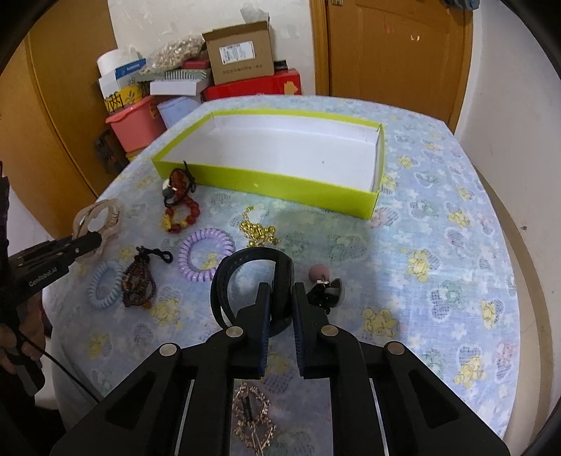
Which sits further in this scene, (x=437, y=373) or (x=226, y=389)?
(x=437, y=373)

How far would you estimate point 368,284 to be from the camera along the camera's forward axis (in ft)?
0.494

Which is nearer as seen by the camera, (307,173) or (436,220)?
(436,220)

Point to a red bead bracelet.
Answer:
[181,210]

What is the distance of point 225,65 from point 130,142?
20.41 inches

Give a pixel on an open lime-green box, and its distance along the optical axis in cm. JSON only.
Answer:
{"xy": [267, 182], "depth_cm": 20.1}

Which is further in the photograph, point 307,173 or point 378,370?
point 307,173

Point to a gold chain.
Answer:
(258,231)

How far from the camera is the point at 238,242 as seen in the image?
186 mm

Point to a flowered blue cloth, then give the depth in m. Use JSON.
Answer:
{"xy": [438, 245], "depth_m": 0.161}

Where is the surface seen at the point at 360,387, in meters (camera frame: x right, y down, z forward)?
(0.023, 0.042, 0.046)

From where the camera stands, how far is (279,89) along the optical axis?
72.9cm

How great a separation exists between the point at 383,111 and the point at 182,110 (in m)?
0.713

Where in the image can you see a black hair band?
[252, 280]

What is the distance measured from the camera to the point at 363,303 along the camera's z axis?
14.2 centimetres

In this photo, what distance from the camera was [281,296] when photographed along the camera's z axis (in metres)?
0.118

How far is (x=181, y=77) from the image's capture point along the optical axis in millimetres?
596

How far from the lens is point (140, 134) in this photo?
705mm

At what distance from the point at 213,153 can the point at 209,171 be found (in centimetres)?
8.5

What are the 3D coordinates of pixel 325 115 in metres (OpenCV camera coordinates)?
(0.064, -0.167, 0.265)

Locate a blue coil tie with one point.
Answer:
[102,286]

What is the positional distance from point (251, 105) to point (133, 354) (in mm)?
466

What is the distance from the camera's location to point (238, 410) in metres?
0.104
